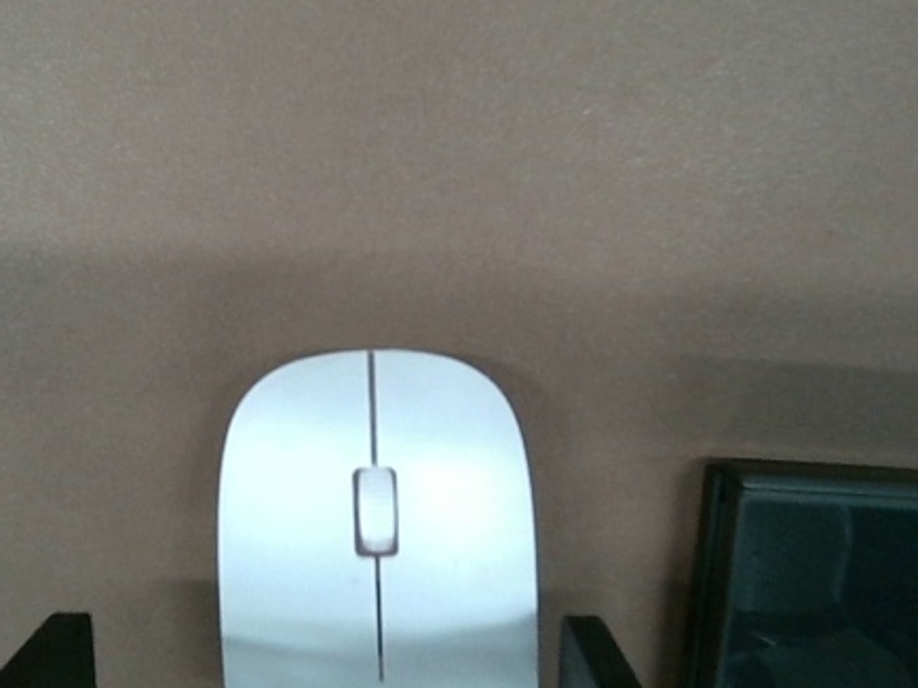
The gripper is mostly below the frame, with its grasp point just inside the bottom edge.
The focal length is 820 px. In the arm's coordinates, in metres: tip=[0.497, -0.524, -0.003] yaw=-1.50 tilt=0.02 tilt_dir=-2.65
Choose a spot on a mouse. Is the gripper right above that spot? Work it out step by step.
Mouse: at (374, 497)
Where the gripper would land: (326, 666)
Gap right in the picture ≈ 0.010 m
Gap up in the picture ≈ 0.040 m
Picture right, in the arm's axes = (cos(yaw), sin(yaw)) = (cos(-1.50), sin(-1.50)) = (0.071, -0.997)
Picture up, in the arm's axes = (-sin(yaw), cos(yaw)) = (0.997, 0.071)
Move = gap right * picture right + gap up * picture up = 0.010 * (0.071, -0.997) + 0.040 * (0.997, 0.071) = (0.041, -0.007) m
New position = tip + move = (0.497, -0.524) + (0.041, -0.007) = (0.538, -0.531) m
Length of the move = sqrt(0.041^2 + (-0.007)^2) = 0.042 m
Lined up (within 0.02 m)? 0.042 >= 0.02, so no
